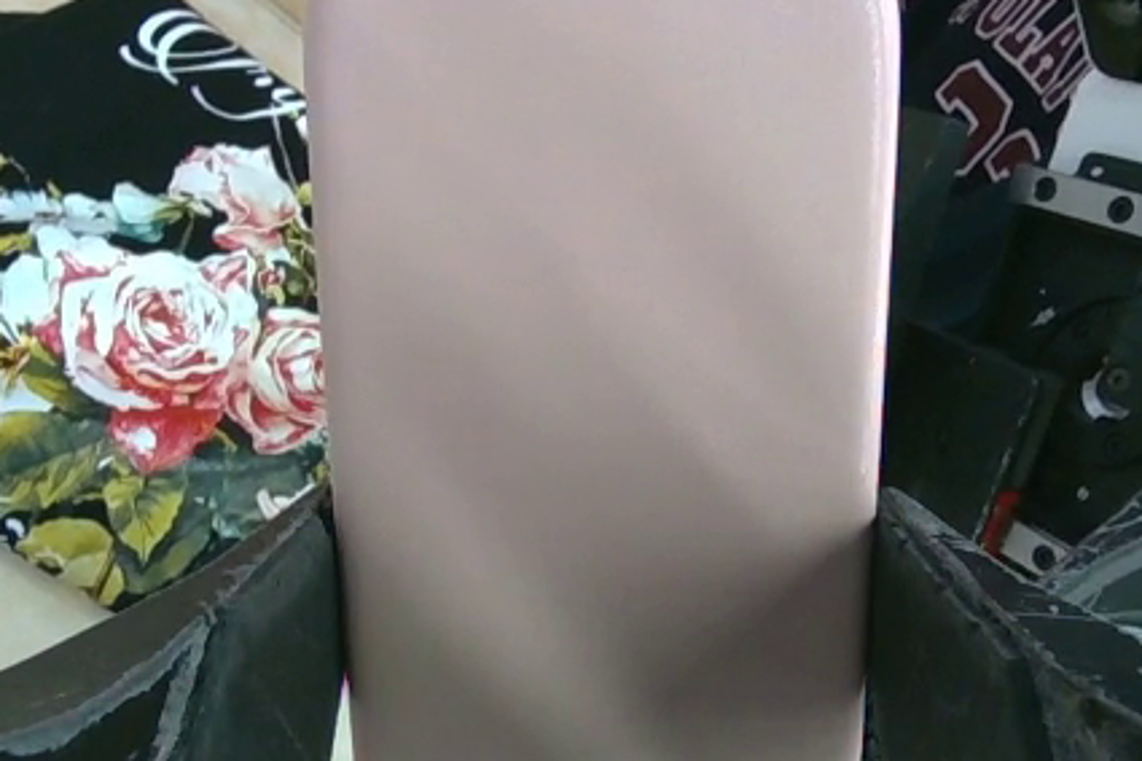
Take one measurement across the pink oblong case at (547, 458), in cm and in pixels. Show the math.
Physical size ≈ 6.6 cm
Edges: (331, 458), (877, 458)
Size in the image = 877 − 331 = 546 px
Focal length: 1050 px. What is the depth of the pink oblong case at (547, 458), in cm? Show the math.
Depth = focal length × physical size ÷ size in the image = 1050 × 6.6 ÷ 546 = 12.7 cm
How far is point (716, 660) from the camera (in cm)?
12.9
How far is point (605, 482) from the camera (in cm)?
12.5
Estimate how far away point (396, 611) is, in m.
0.128
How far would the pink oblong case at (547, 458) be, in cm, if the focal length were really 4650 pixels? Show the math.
Depth = focal length × physical size ÷ size in the image = 4650 × 6.6 ÷ 546 = 56.2 cm
